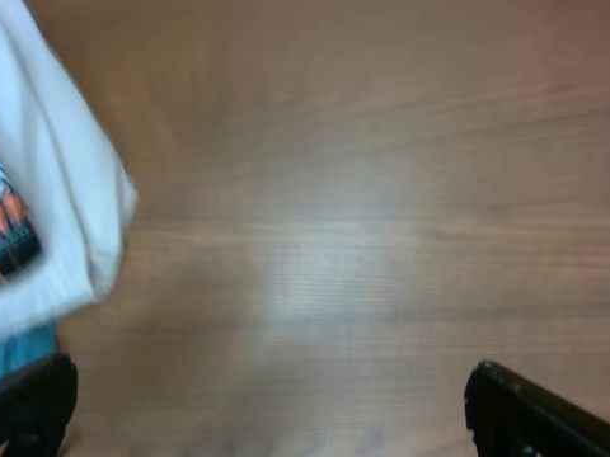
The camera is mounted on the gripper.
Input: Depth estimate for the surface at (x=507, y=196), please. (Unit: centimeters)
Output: 35.8
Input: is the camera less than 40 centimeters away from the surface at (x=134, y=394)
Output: Yes
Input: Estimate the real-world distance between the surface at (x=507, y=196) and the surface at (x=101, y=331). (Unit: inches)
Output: 13.6
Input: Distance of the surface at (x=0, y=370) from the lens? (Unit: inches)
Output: 10.1
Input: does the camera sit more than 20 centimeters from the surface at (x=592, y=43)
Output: Yes
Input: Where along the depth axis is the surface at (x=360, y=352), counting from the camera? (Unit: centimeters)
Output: 31.9
